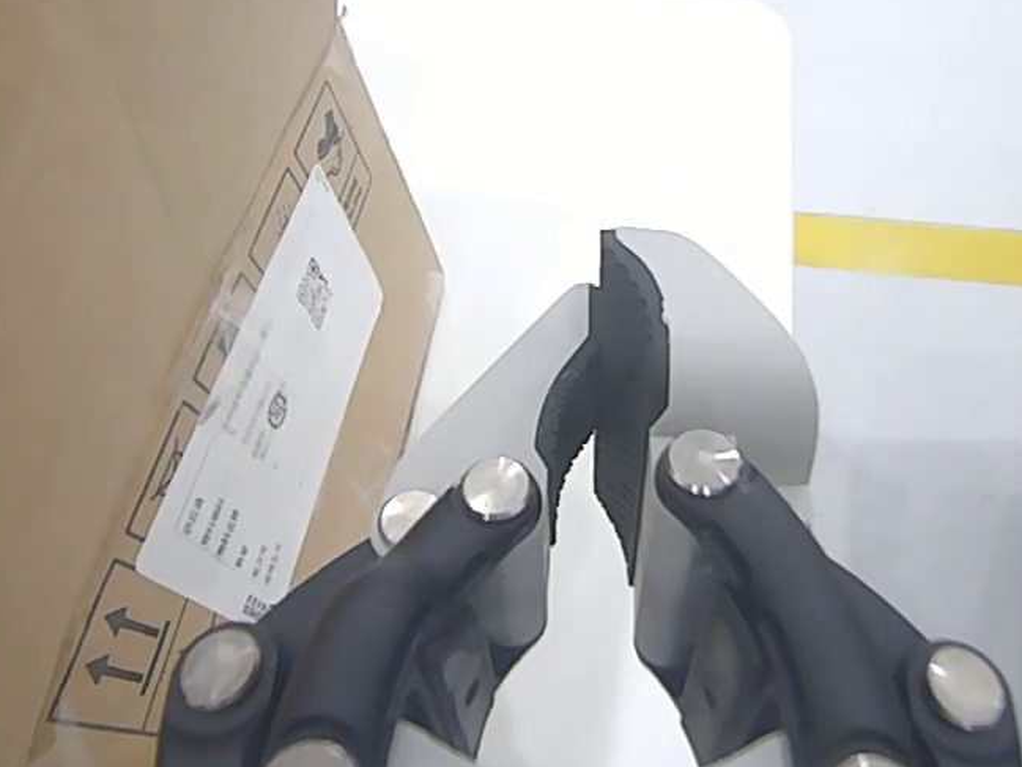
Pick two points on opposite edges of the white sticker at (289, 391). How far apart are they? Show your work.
Real span ≈ 12.9 cm
Endpoints: (199, 603), (355, 238)
Span in the image = √((355 − 199)² + (603 − 238)²) = 397 px
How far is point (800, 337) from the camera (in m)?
1.052
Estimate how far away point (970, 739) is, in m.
0.066
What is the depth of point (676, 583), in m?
0.088
